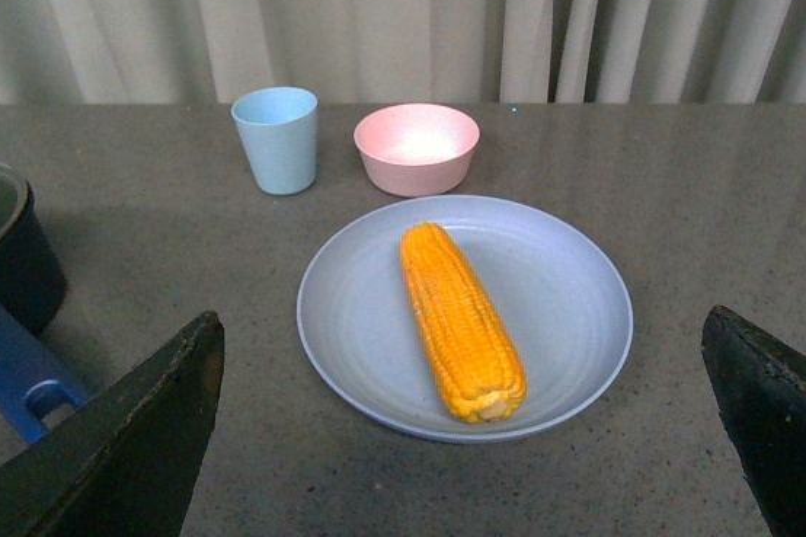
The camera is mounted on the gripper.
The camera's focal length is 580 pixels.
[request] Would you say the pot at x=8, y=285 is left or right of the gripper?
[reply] left
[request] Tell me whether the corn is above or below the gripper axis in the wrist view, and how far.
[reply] down by 7.1 inches
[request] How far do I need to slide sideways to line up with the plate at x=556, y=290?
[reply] right by 3.8 inches
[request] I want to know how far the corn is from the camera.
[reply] approximately 13.4 inches
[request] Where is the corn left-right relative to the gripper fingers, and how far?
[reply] right by 0.9 inches
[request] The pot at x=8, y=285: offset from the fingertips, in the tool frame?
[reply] left by 10.7 inches; down by 6.7 inches; forward by 8.5 inches
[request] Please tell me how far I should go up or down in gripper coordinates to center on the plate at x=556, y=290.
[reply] down by 8.2 inches
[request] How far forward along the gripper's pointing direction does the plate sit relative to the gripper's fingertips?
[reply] approximately 10.3 inches
